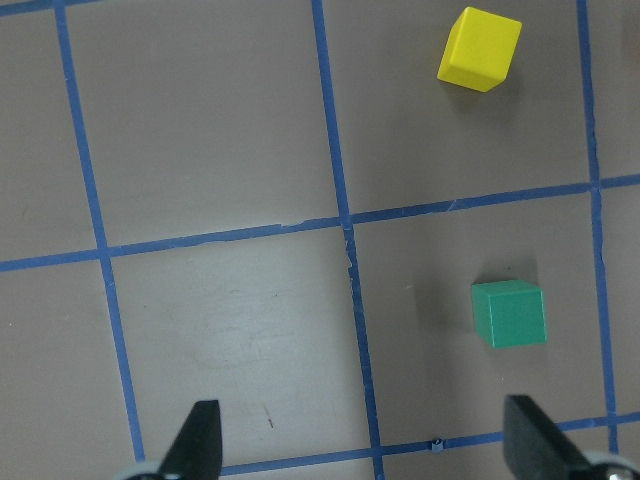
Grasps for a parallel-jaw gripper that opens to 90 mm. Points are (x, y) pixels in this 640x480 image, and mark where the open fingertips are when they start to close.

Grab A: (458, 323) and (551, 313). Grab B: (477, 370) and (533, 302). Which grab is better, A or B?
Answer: A

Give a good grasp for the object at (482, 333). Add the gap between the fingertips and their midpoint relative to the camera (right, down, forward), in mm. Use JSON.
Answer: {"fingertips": [[495, 267], [511, 352]], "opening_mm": 84, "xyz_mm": [170, 64, 437]}

